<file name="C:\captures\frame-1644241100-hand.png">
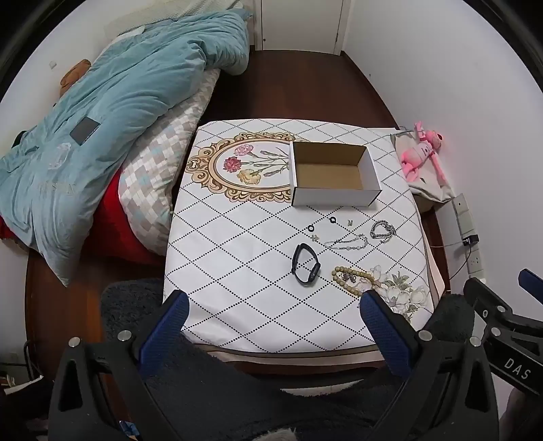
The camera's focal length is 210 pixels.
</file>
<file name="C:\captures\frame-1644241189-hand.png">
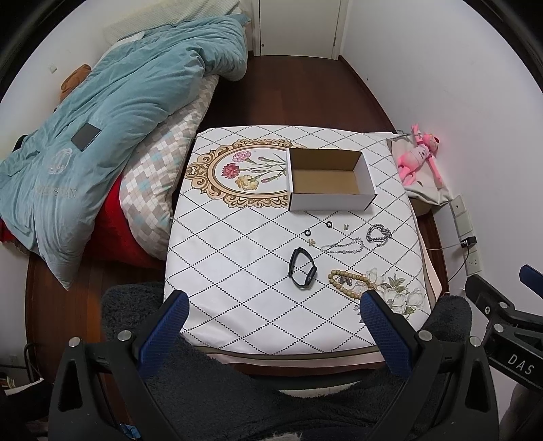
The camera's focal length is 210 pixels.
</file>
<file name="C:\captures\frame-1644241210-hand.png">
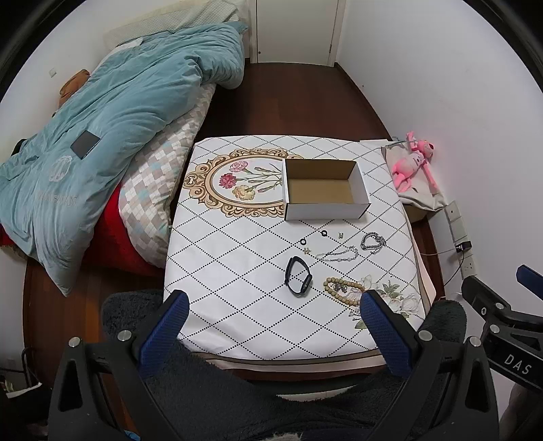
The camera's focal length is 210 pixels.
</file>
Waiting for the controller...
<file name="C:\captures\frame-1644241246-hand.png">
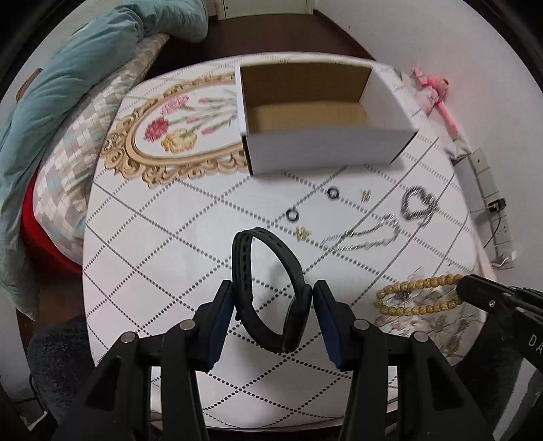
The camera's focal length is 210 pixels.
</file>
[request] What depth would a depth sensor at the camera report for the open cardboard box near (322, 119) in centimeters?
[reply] 23.8 cm
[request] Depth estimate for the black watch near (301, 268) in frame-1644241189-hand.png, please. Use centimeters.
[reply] 39.0 cm
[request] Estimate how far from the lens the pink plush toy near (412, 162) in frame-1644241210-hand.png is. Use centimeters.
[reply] 78.8 cm
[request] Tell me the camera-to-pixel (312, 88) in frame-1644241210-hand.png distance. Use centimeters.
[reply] 146.8 cm
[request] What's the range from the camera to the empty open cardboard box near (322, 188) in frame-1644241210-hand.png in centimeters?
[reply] 48.4 cm
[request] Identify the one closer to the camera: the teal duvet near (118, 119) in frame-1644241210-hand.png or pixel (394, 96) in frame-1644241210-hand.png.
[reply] The teal duvet near (118, 119) in frame-1644241210-hand.png
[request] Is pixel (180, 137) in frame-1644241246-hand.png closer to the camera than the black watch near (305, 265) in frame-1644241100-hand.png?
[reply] Yes
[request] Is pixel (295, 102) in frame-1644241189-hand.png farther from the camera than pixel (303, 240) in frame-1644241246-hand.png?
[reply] Yes
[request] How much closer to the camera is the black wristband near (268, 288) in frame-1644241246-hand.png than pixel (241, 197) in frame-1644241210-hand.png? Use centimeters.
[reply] 27.9 cm
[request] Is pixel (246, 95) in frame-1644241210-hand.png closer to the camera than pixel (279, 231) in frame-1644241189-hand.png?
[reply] No
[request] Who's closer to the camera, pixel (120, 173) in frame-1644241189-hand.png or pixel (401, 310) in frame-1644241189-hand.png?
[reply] Pixel (401, 310) in frame-1644241189-hand.png
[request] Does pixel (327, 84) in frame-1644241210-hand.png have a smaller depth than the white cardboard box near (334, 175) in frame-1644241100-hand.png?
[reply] No
